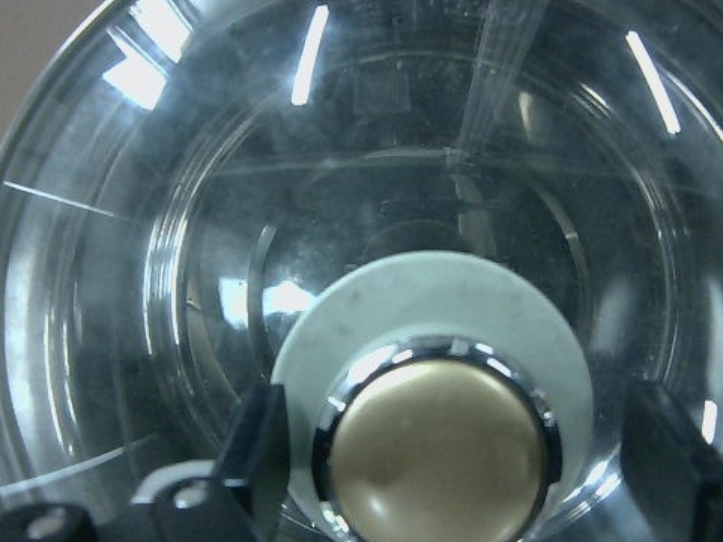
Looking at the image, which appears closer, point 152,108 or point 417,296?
point 417,296

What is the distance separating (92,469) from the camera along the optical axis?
18.7 cm

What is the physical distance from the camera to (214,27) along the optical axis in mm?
181

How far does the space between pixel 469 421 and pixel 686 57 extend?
4.40 inches

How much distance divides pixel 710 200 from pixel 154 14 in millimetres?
154

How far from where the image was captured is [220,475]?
0.372ft

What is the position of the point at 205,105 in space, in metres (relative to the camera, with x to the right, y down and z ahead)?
(-0.042, -0.044, 0.188)

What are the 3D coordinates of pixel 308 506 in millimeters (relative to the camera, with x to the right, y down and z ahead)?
(-11, 49, 147)

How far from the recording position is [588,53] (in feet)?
0.593

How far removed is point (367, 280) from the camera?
0.481 ft

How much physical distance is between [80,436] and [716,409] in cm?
17.3

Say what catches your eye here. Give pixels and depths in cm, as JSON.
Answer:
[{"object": "polished brass-toned metal knob", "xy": [433, 469], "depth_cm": 13.1}]

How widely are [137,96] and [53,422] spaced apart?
87 millimetres

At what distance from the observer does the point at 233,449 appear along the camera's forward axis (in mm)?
122

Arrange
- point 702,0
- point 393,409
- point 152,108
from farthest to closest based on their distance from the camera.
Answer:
1. point 152,108
2. point 702,0
3. point 393,409

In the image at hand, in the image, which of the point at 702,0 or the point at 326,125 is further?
the point at 326,125

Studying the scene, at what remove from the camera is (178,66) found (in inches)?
7.20

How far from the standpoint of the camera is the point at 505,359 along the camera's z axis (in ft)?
0.434
